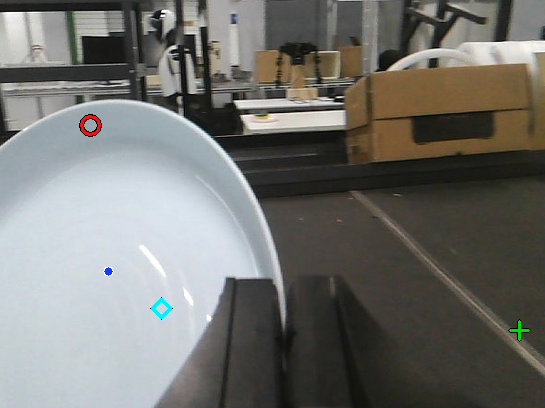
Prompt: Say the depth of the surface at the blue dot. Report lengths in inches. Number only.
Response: 7

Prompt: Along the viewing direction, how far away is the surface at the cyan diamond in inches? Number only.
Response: 7

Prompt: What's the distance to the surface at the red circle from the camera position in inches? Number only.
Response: 8

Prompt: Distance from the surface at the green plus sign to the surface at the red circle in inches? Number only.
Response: 27

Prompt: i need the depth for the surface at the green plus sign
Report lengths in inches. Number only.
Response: 26

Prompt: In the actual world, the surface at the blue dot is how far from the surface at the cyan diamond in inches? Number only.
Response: 1

